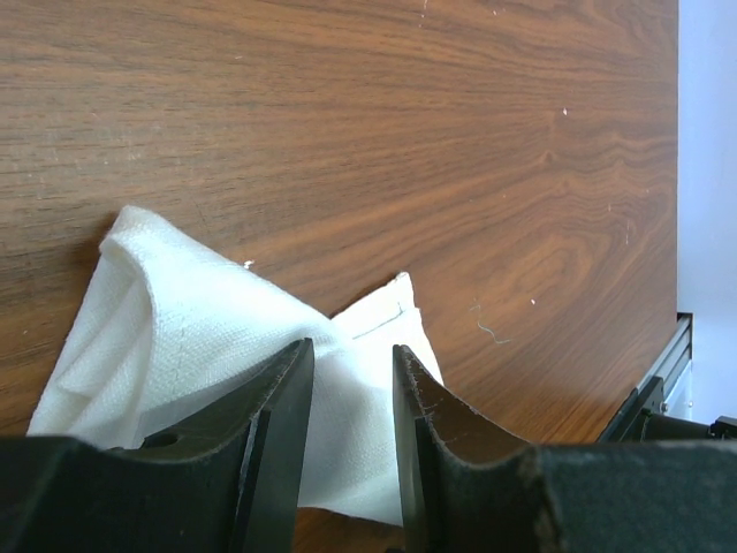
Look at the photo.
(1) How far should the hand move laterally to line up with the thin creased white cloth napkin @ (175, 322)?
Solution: 1.8 in left
